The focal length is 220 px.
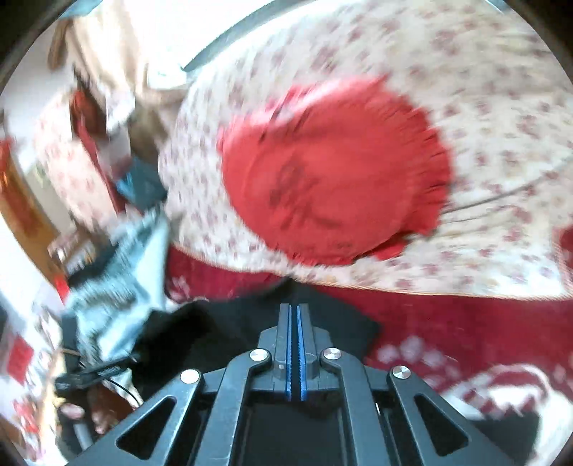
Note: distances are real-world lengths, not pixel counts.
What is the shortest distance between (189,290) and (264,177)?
0.320 meters

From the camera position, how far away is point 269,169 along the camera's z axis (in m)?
0.331

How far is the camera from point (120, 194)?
0.796 metres

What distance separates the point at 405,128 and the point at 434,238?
8.07 inches

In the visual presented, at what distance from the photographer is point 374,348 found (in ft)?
0.701

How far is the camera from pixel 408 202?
27.0 cm

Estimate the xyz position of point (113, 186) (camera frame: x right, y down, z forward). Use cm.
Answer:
(-80.5, -30.9, 75.1)

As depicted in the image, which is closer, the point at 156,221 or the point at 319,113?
the point at 319,113

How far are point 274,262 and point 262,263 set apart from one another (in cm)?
3.4

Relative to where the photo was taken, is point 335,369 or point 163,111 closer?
point 335,369

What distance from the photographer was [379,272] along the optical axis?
0.328 meters

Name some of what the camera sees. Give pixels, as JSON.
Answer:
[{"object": "pants", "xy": [222, 329]}]

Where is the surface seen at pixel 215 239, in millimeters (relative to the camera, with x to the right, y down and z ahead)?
(-211, -40, 616)

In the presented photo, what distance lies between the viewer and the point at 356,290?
289 mm

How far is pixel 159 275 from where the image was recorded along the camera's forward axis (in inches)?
19.38

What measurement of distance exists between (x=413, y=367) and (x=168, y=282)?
0.557m

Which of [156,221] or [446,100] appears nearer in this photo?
[446,100]

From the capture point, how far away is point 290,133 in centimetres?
28.4
